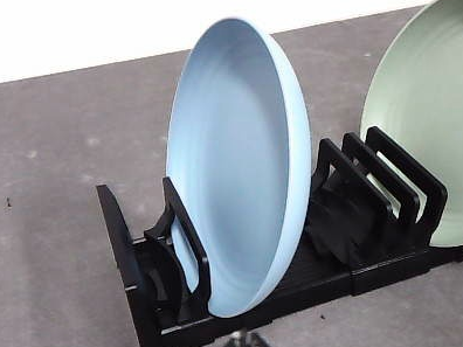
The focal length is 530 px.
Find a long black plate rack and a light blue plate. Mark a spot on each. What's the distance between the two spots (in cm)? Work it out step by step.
Long black plate rack: pixel (360, 245), depth ≈ 42.2 cm
Light blue plate: pixel (239, 140), depth ≈ 38.8 cm
Difference across the image ≈ 12.3 cm
Depth difference = 42.2 - 38.8 = 3.4 cm
Total distance = sqrt(difference across the image^2 + depth difference^2) = sqrt(12.3^2 + 3.4^2) = 12.8 cm
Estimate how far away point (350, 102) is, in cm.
63.3
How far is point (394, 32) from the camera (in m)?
0.774
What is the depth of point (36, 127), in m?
0.623
